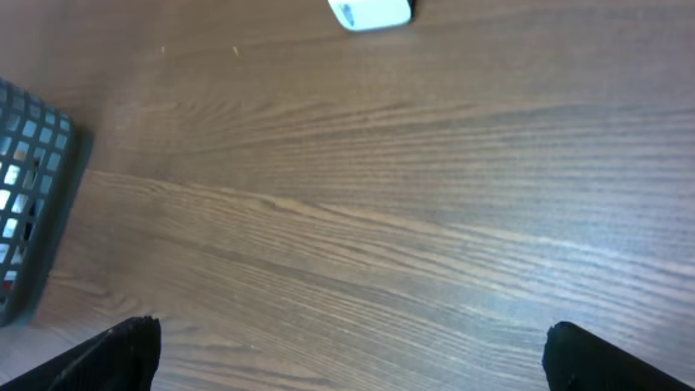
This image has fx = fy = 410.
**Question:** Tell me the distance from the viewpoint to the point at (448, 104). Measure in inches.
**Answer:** About 16.0 in.

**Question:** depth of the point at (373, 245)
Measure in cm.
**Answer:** About 40.0 cm.

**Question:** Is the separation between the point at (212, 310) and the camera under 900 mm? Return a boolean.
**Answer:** True

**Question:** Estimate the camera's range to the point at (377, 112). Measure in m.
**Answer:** About 0.442 m.

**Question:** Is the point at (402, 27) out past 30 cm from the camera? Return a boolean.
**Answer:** True

